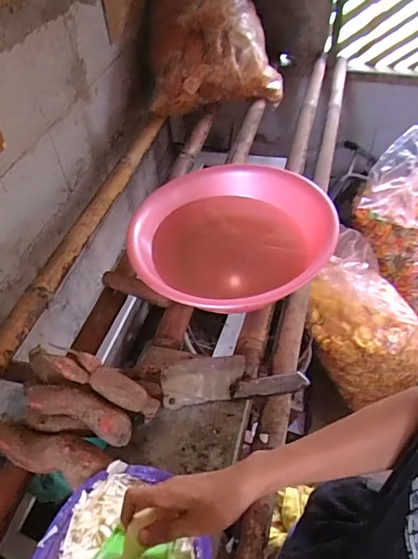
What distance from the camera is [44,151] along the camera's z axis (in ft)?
3.349

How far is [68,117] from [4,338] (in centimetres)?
60.6

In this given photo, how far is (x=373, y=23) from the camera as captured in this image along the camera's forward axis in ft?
5.300

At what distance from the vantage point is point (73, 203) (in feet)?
3.950

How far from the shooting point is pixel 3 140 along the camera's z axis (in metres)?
0.878

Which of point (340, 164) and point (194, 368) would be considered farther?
point (340, 164)

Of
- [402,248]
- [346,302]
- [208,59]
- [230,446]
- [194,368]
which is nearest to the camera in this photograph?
[230,446]

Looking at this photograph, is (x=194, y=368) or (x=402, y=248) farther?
(x=402, y=248)

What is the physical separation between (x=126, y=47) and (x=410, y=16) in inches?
45.81

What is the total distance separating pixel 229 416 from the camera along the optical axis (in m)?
0.682

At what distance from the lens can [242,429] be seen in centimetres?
66.9

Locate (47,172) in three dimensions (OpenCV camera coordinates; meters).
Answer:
(-0.407, -0.269, 1.054)

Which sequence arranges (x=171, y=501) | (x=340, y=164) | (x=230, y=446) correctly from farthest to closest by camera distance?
1. (x=340, y=164)
2. (x=230, y=446)
3. (x=171, y=501)

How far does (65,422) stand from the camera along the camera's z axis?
2.176ft

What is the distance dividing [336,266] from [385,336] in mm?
289

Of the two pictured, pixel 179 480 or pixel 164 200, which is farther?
pixel 164 200

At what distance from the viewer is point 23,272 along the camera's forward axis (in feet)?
3.402

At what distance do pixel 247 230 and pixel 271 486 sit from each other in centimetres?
65.8

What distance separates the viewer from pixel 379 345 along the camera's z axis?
1.369 meters

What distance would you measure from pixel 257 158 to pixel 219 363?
1022 millimetres

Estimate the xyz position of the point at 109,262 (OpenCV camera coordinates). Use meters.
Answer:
(-0.357, -0.059, 1.500)

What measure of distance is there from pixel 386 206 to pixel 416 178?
14.0cm

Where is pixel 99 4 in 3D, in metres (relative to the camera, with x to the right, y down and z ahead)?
(-0.286, -0.713, 1.086)
